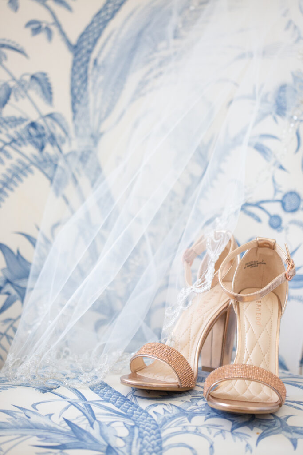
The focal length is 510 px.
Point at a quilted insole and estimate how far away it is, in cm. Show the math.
Pixel: (254, 348)
Opposite edges: (244, 401), (266, 295)
Span in the image = √((266 - 244)² + (401 - 295)²) = 108 px
Physical span ≈ 13.3 cm
Depth = focal length · physical span / span in the image = 510 · 13.3 / 108 = 62.8 cm
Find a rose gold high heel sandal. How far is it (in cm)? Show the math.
Pixel: (253, 332)
Opposite edges: (243, 412), (266, 239)
Span in the image = √((266 - 243)² + (412 - 239)²) = 175 px
Physical span ≈ 21.4 cm
Depth = focal length · physical span / span in the image = 510 · 21.4 / 175 = 62.4 cm
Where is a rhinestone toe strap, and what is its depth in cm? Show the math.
Pixel: (246, 375)
Opposite edges: (208, 375), (283, 383)
Span in the image = √((283 - 208)² + (383 - 375)²) = 75 px
Physical span ≈ 7.9 cm
Depth = focal length · physical span / span in the image = 510 · 7.9 / 75 = 53.7 cm
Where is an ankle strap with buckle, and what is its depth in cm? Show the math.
Pixel: (269, 285)
Opposite edges: (222, 289), (289, 253)
Span in the image = √((289 - 222)² + (289 - 253)²) = 76 px
Physical span ≈ 9.1 cm
Depth = focal length · physical span / span in the image = 510 · 9.1 / 76 = 61.1 cm
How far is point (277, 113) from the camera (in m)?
0.742
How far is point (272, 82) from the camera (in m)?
0.721
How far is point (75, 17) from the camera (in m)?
0.819
